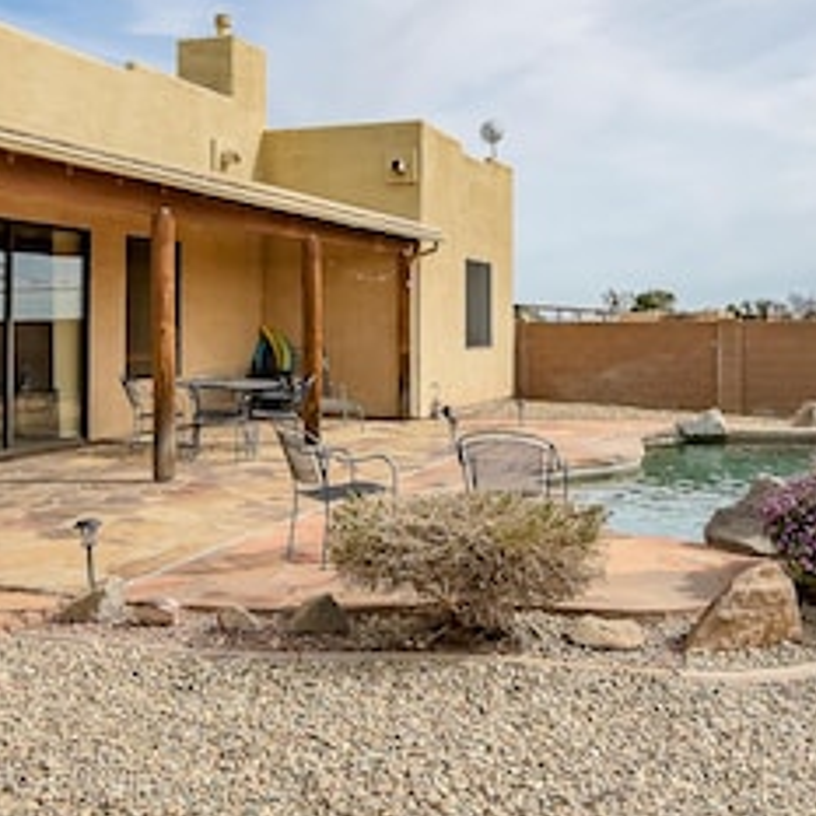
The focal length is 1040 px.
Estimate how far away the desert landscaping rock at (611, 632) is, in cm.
510.7
